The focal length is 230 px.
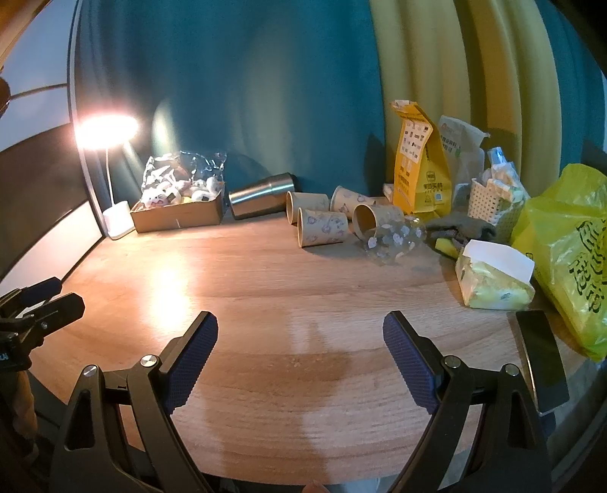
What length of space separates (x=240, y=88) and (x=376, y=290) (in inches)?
20.79

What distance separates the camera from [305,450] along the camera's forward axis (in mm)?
153

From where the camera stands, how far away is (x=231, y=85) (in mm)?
445

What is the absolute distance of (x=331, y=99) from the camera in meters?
0.480

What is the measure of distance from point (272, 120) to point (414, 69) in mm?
388

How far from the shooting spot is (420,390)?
0.067m

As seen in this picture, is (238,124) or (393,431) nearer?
(393,431)

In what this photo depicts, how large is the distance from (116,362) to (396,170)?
65.1 cm

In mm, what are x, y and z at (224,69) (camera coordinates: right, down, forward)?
(-180, -429, 416)

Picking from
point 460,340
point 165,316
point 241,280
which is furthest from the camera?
point 241,280

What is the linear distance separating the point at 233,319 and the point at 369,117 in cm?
55.0

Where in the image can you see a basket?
(489, 207)

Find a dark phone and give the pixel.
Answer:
(543, 364)

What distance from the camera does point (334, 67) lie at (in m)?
0.429

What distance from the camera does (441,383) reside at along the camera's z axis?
61 mm

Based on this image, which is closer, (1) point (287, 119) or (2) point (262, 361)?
(2) point (262, 361)

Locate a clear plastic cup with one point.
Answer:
(395, 239)

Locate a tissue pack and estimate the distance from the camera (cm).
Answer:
(493, 281), 23.4 cm

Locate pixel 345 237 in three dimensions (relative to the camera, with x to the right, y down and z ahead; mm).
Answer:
(82, -21, 424)

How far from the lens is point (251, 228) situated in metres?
0.505

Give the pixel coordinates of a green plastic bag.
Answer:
(569, 258)

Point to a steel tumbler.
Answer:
[262, 195]

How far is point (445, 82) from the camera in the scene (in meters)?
0.394
